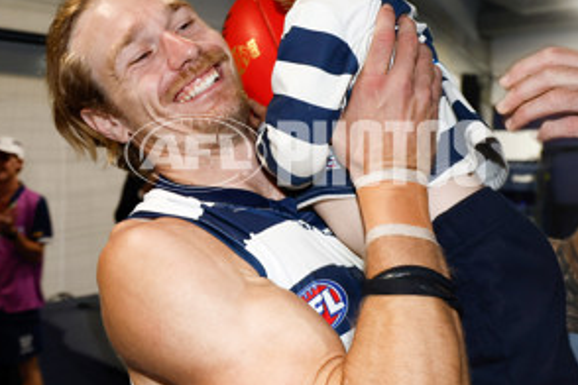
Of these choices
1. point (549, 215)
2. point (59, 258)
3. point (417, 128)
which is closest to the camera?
point (417, 128)

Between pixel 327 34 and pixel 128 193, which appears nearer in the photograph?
pixel 327 34

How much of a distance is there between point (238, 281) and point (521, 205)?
24.4 ft

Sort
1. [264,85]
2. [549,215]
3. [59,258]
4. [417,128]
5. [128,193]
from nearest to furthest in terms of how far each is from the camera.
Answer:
[417,128], [264,85], [128,193], [59,258], [549,215]

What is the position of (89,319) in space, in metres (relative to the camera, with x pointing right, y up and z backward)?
(-1.45, -0.92, -4.67)

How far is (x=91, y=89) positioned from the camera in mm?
1380

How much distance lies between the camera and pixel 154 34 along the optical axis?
1.33 m

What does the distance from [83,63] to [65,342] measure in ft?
11.8

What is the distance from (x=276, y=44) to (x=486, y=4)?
856cm

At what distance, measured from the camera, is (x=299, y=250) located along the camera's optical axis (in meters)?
1.12

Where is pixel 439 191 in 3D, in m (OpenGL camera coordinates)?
(0.29, 0.00, -1.19)

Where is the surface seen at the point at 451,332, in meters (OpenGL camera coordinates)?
(0.22, -0.19, -0.86)

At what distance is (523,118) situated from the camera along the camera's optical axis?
116 cm

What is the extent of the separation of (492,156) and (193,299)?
72 cm

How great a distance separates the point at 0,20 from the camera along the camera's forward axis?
4.48 meters

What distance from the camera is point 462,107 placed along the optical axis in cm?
131

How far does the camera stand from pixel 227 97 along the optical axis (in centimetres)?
136

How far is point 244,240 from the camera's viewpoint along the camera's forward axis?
110 centimetres

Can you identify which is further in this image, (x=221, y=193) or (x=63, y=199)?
(x=63, y=199)

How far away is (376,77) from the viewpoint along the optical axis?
1.06 meters

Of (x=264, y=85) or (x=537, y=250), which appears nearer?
(x=537, y=250)

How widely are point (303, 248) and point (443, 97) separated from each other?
0.47 meters

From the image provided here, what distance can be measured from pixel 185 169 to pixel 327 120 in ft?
1.20
